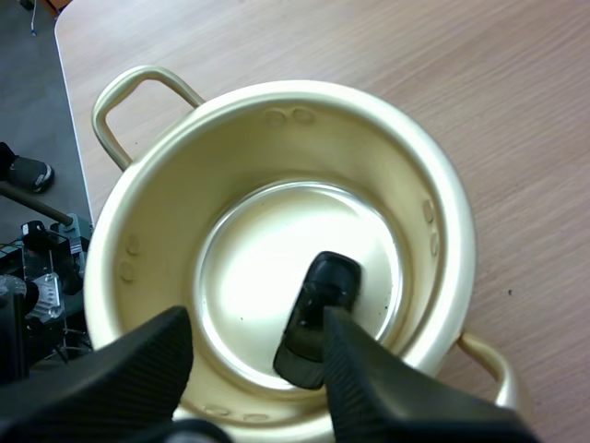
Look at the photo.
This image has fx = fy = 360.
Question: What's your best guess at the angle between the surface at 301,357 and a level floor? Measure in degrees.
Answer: 25

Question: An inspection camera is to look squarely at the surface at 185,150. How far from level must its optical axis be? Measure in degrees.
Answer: 14

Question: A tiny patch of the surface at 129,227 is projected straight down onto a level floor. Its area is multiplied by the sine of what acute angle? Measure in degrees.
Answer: 7

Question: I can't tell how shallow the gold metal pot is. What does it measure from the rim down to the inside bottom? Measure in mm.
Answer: 68

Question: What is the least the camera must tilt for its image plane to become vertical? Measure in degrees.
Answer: 63

